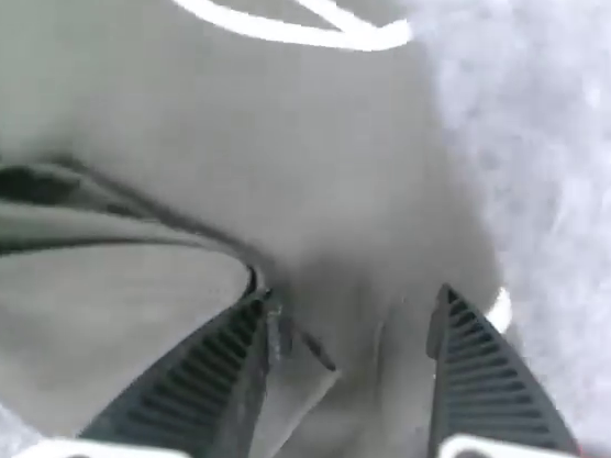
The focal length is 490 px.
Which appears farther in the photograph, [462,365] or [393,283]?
[393,283]

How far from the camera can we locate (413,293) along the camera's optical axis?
16.3cm

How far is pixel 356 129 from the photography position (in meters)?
0.14

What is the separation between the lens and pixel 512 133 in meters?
0.16

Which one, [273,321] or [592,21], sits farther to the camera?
[592,21]

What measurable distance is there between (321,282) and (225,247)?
1.29 inches

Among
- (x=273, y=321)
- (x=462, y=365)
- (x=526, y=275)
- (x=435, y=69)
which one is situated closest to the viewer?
(x=462, y=365)

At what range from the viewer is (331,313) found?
0.515ft

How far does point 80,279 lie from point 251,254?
4.4cm

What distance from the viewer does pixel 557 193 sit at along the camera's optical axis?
0.17 metres

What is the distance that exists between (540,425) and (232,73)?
0.353 ft

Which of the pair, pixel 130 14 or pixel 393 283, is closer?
pixel 130 14

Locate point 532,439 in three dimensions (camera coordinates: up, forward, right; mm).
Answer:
(-34, 80, 37)

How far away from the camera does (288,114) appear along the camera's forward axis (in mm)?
139

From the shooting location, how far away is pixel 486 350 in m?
0.10

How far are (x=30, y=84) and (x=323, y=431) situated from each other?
13.5 centimetres

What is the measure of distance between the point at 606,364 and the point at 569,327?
0.095 feet

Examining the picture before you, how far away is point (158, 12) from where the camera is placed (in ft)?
0.41

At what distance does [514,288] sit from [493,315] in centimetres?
1.2

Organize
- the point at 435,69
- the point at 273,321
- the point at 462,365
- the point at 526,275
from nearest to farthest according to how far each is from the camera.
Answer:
the point at 462,365
the point at 273,321
the point at 435,69
the point at 526,275

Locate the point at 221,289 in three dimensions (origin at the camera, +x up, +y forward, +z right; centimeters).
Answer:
(-1.7, 13.9, -2.3)

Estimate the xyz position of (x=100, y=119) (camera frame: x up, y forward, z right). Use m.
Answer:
(0.028, 0.129, -0.052)

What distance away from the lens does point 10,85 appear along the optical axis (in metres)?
0.12
